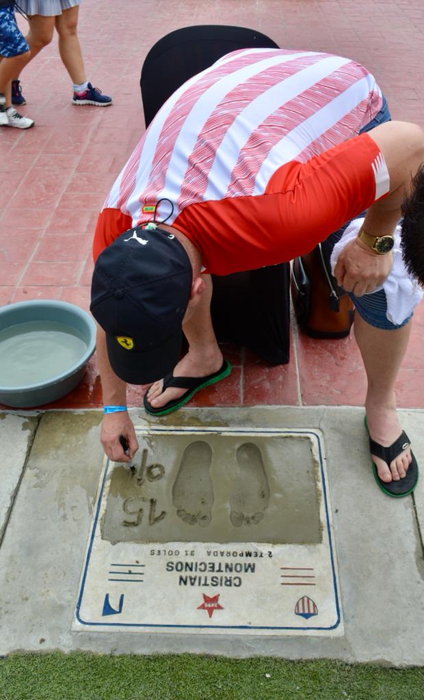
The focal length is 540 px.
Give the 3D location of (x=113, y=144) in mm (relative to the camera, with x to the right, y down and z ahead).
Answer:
(-691, -1447, 3775)

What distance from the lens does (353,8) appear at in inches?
242

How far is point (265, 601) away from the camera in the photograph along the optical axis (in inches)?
61.6

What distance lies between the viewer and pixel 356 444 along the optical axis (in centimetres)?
194

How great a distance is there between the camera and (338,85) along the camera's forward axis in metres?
1.57

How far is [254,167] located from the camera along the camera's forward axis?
4.33 feet

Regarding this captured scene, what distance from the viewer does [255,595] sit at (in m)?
1.58

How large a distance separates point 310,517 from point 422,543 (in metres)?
0.35

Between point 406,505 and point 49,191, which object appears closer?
point 406,505

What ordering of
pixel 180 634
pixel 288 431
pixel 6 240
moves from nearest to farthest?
pixel 180 634 → pixel 288 431 → pixel 6 240

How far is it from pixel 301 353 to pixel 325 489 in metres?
0.68

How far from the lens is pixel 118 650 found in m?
1.49

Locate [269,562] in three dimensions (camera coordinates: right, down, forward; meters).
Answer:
(0.17, 0.65, 1.64)

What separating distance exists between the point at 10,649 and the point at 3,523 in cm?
39

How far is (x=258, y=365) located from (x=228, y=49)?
1273 millimetres

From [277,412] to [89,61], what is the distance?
4.41m

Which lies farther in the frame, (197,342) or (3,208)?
(3,208)

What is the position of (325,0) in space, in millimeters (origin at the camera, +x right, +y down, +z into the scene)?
(1362, -4209, 6453)

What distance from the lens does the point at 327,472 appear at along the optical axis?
6.10 feet

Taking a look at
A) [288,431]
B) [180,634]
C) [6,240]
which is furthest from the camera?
[6,240]

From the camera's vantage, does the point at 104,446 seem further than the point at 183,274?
Yes

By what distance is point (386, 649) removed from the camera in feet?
4.85

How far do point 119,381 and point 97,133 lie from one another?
2.86 metres
